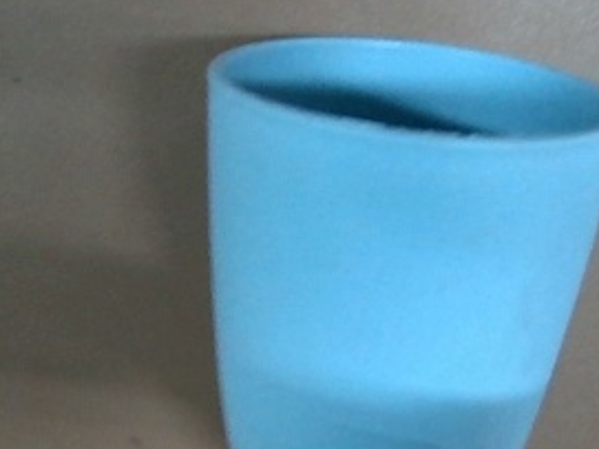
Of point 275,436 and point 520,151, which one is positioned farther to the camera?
point 275,436

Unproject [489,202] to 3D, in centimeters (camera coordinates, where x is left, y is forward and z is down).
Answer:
(-3.3, 14.7, -0.4)

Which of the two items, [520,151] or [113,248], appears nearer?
[520,151]

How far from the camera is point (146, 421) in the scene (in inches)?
8.92

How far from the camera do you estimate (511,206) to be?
0.149 metres

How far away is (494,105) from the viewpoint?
192 mm

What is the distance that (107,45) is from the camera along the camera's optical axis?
0.195 m

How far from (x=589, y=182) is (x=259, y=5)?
8.1cm

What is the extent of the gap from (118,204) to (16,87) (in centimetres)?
3.6

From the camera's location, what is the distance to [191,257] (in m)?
0.211

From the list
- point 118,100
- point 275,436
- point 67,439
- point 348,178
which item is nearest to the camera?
point 348,178

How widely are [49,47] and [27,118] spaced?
1.8 cm

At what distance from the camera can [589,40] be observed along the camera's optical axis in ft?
0.622

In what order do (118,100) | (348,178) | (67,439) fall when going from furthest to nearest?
1. (67,439)
2. (118,100)
3. (348,178)

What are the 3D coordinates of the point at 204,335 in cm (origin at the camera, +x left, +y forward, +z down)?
(2.4, 21.7, 2.8)

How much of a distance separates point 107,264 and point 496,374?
0.327ft

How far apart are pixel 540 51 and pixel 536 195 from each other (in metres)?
0.054

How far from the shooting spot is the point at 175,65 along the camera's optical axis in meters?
0.195

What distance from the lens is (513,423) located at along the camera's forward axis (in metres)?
0.175

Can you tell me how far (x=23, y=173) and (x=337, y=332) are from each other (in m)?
0.094

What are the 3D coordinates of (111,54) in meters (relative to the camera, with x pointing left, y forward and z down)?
(0.043, 0.195, -0.039)

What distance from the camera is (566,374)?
0.710ft
